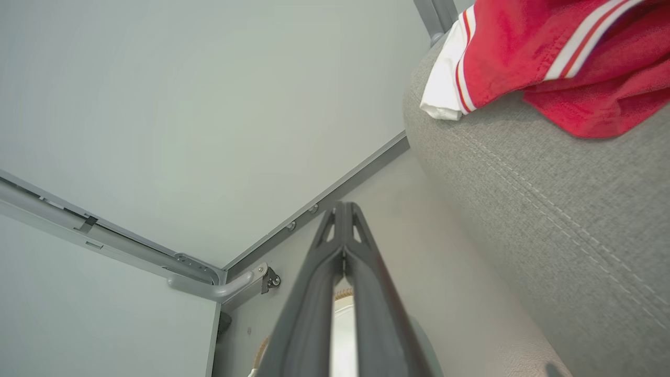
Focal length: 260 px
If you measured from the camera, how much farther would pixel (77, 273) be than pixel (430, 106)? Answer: Estimated 0.288 m.
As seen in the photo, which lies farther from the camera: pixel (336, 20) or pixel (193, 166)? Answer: Pixel (193, 166), I'd say.
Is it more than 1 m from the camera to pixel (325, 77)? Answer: no
